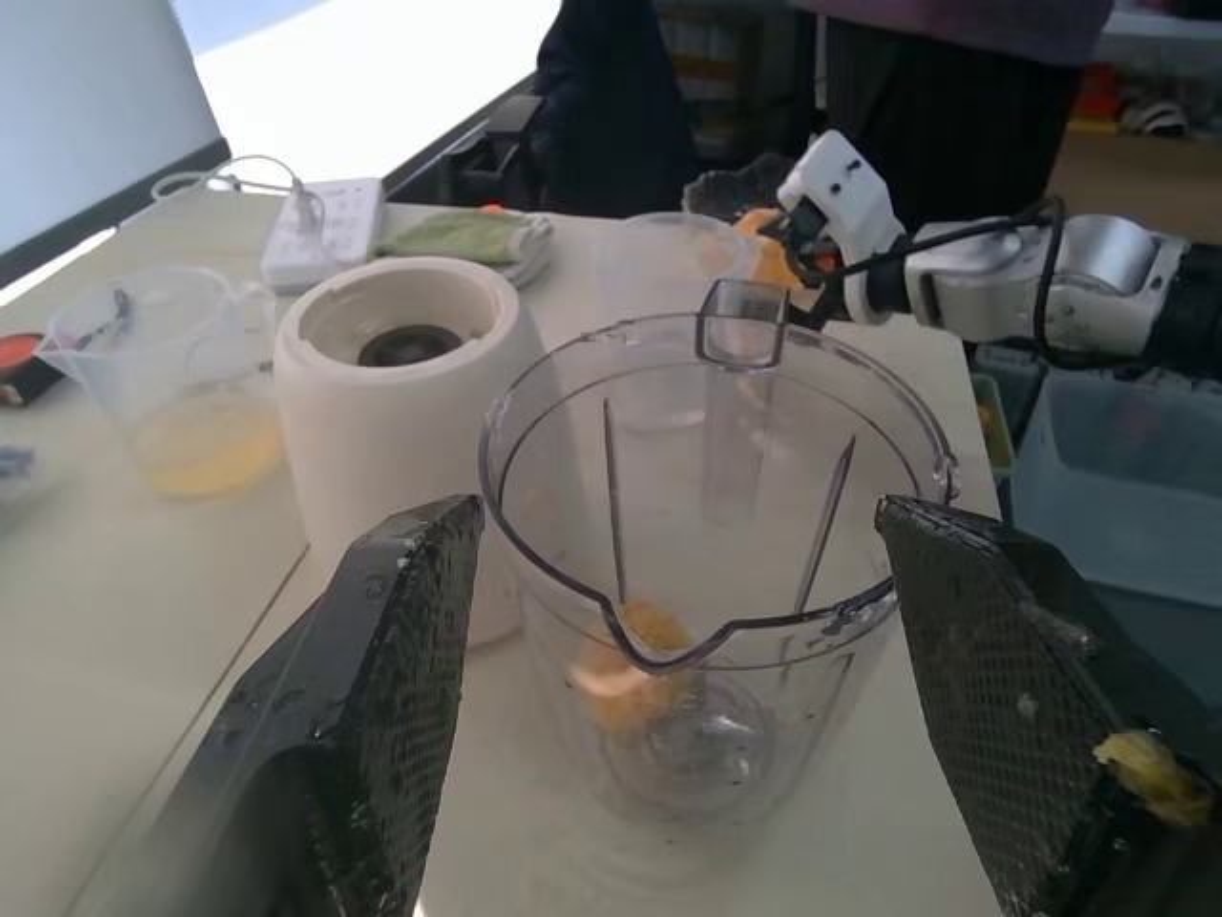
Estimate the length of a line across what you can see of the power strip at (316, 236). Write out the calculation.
Real size ≈ 9.3 cm
Endpoints: (269, 240), (378, 232)
Size in the image = √((378 − 269)² + (240 − 232)²) = 109 px
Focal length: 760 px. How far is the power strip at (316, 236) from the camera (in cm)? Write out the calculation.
Depth = focal length × real size / size in the image = 760 × 9.3 / 109 = 64.8 cm
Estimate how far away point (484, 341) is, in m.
0.30
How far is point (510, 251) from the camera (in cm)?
63.2
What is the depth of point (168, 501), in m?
0.45
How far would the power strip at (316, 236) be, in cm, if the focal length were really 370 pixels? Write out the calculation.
Depth = focal length × real size / size in the image = 370 × 9.3 / 109 = 31.6 cm
